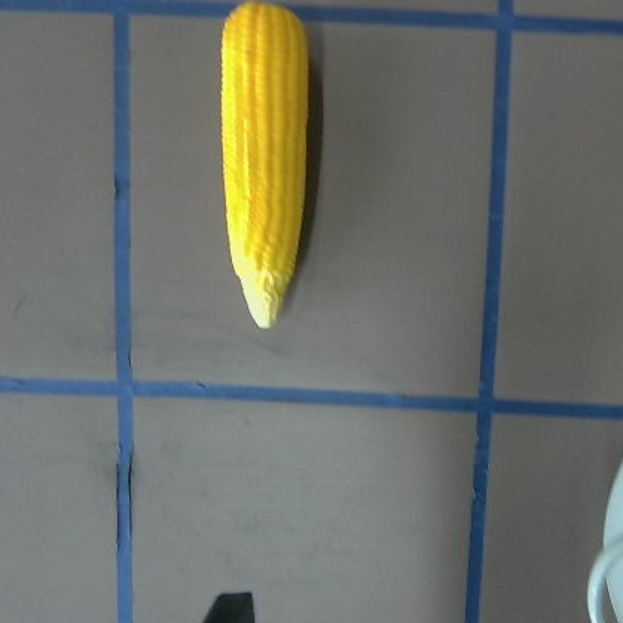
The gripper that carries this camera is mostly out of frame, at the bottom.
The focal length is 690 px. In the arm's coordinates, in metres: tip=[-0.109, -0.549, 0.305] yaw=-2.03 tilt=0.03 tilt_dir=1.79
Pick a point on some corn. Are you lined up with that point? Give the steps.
Corn: at (263, 97)
Going straight down, the gripper lands at: (433, 388)
Error right in the image ≈ -0.100 m
Error up in the image ≈ 0.182 m
Image right, in the arm's axes = (cos(yaw), sin(yaw)) = (cos(-2.03), sin(-2.03)) = (-0.443, -0.896)
Image up, in the arm's axes = (-sin(yaw), cos(yaw)) = (0.896, -0.443)
Move = error right × image right + error up × image up = -0.100 × (-0.443, -0.896) + 0.182 × (0.896, -0.443) = (0.207, 0.009) m
Target = tip + move = (-0.109, -0.549) + (0.207, 0.009) = (0.098, -0.540) m
Distance to move = √(0.207² + 0.009²) = 0.207 m
Lined up (within 0.02 m)? 0.207 ≥ 0.02, so no
